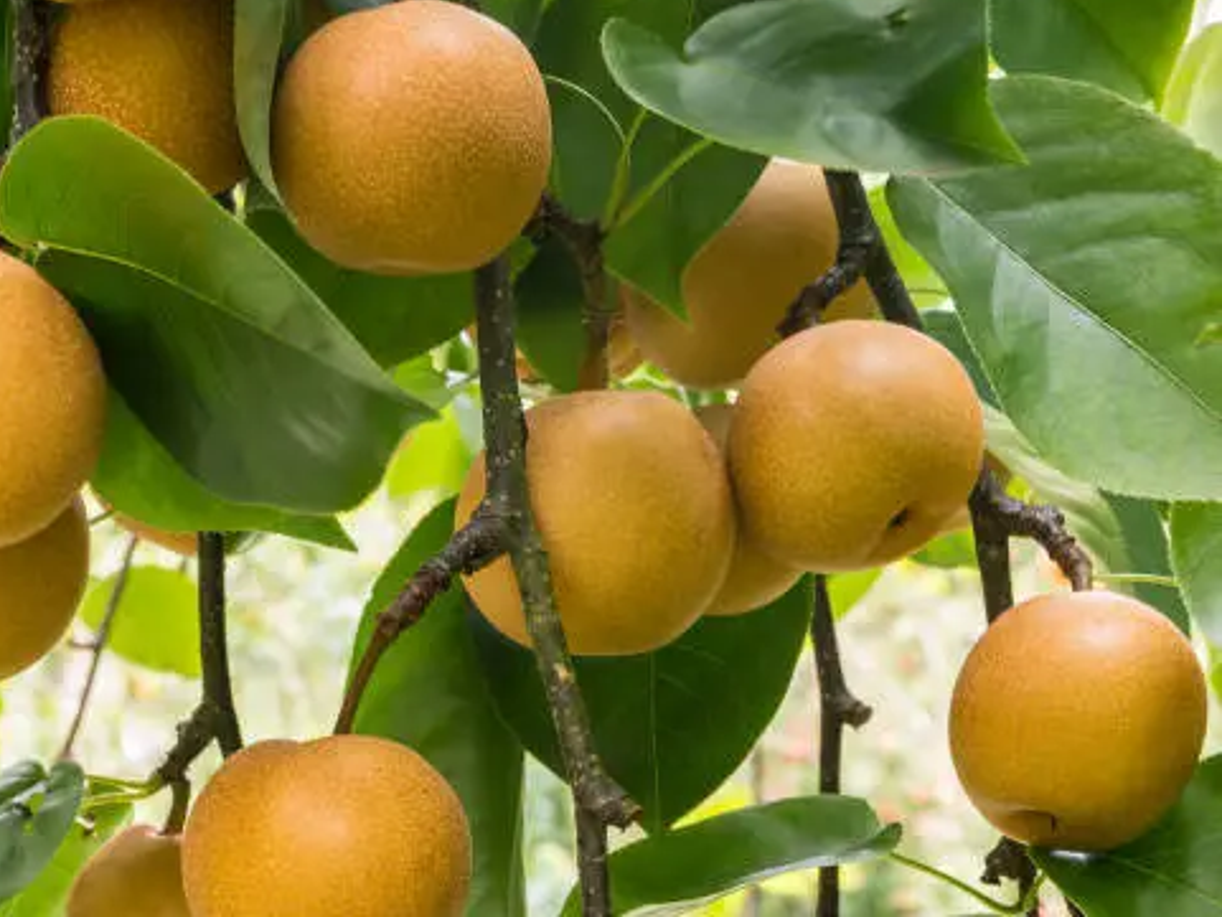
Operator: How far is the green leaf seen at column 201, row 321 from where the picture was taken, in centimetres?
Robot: 67.4 cm
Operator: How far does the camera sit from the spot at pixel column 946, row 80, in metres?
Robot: 0.638 m
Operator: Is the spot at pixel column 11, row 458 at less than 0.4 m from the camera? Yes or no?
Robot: no
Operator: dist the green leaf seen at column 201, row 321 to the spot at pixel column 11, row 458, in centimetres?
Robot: 5.8 cm
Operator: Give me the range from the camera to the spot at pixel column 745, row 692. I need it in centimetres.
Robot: 85.6 cm
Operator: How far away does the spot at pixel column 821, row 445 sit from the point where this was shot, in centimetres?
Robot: 73.1 cm
